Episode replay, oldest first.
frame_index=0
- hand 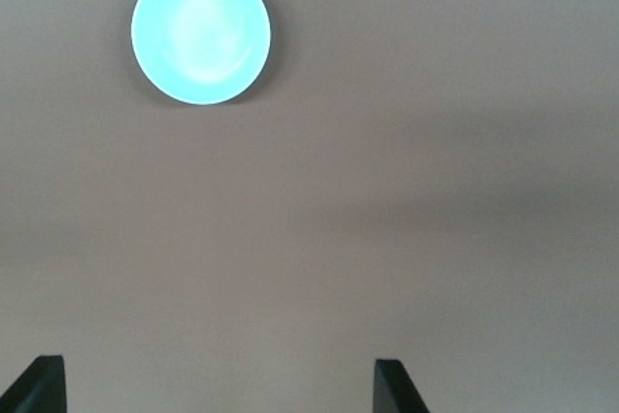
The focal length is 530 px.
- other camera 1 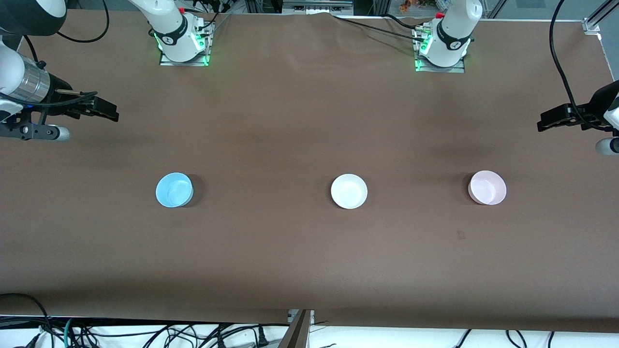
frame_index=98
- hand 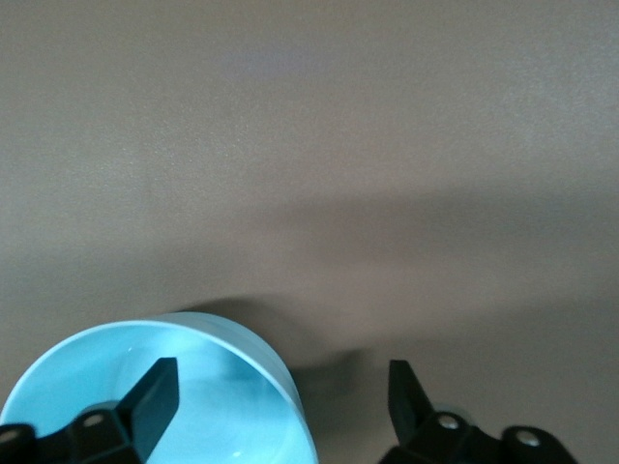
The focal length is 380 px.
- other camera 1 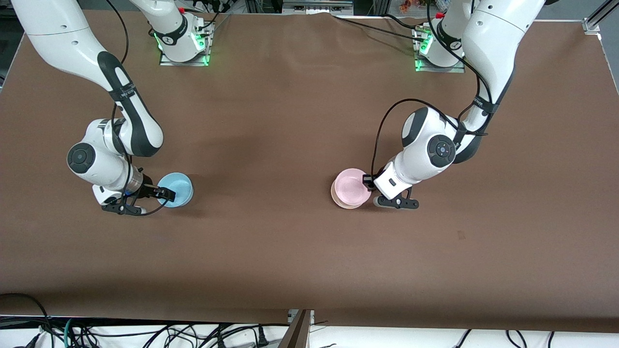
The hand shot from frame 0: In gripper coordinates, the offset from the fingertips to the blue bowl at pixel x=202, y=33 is 4.0 cm left, 15.8 cm up and 35.6 cm forward.
